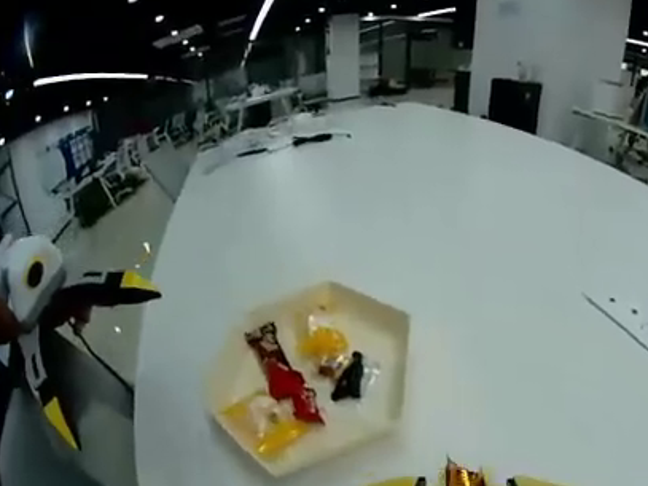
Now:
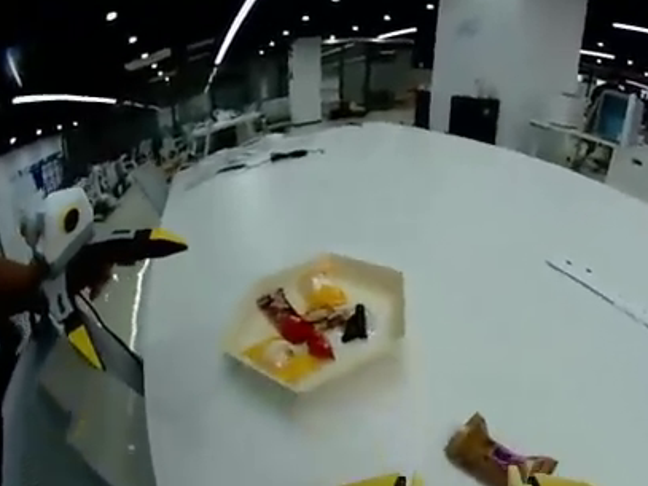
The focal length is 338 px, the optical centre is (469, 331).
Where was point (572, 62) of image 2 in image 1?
[617, 50]
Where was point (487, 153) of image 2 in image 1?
[526, 146]
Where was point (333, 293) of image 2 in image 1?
[329, 337]
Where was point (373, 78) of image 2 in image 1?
[413, 56]
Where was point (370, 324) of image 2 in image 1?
[366, 379]
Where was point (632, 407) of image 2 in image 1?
out of view
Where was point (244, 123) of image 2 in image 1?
[279, 98]
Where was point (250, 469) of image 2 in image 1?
out of view
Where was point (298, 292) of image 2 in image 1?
[291, 329]
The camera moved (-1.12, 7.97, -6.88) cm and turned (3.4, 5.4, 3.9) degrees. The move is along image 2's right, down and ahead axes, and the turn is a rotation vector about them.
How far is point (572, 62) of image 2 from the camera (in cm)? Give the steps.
Match in image 1: (617, 50)
Lens distortion: too large to triangulate
Depth by eye ≈ 241.5 cm
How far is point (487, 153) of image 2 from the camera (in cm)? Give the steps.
Match in image 1: (526, 146)
Lens distortion: too large to triangulate
Depth by eye ≈ 108.0 cm
